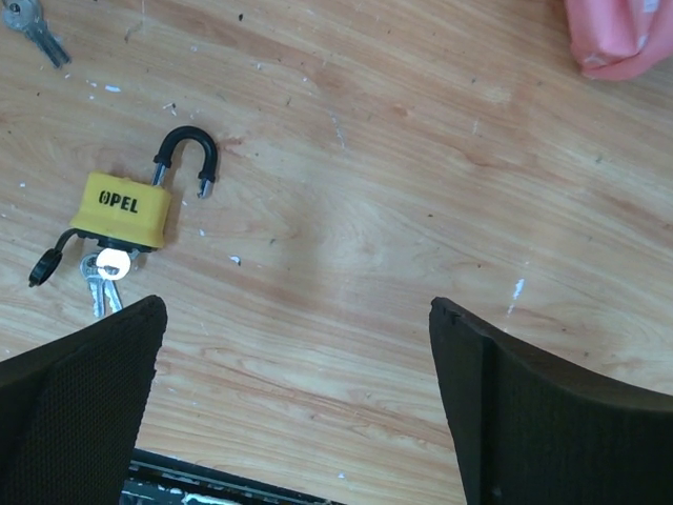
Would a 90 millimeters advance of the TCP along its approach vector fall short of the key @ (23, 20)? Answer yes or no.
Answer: Yes
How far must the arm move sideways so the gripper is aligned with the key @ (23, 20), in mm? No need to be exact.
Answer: left 162
